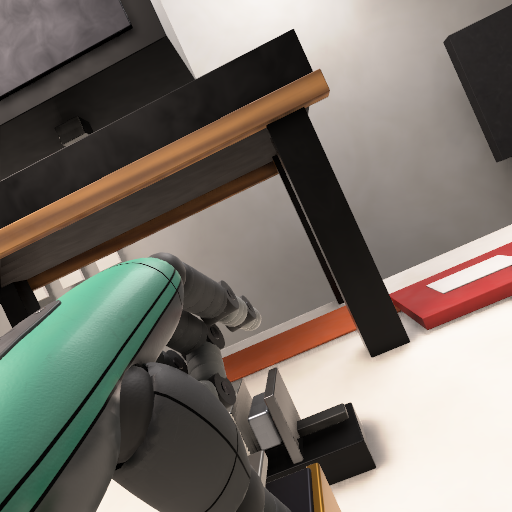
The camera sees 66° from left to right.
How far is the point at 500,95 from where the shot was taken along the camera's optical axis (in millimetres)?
1675

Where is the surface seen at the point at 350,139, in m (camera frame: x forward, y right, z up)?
(1.938, 0.463, 0.571)

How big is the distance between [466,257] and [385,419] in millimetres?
707

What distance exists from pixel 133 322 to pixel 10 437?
39 millimetres

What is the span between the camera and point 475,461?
348mm

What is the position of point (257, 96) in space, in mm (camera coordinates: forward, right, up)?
(652, 2, 263)

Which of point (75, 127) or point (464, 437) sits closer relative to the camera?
point (464, 437)

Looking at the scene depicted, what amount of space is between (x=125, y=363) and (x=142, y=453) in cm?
2.0

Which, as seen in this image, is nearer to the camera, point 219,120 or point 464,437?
point 464,437

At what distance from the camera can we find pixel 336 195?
656mm

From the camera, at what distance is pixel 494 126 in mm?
1685

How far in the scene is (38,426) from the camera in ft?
0.231

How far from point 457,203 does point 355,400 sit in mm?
1659

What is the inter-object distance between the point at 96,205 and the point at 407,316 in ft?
2.047

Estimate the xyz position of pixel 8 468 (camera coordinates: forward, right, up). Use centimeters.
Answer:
(6.4, -4.0, -3.4)

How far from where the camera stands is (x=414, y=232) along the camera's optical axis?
1.938 metres

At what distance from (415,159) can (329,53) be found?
663 mm

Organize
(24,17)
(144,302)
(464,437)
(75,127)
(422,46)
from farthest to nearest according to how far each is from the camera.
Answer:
1. (422,46)
2. (75,127)
3. (24,17)
4. (464,437)
5. (144,302)

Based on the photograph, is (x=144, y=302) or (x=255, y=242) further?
(x=255, y=242)

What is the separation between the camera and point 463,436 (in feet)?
1.264

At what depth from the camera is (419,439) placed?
41.0 cm

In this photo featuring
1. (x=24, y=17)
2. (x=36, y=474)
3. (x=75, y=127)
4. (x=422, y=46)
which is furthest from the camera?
(x=422, y=46)

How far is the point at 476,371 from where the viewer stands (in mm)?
486
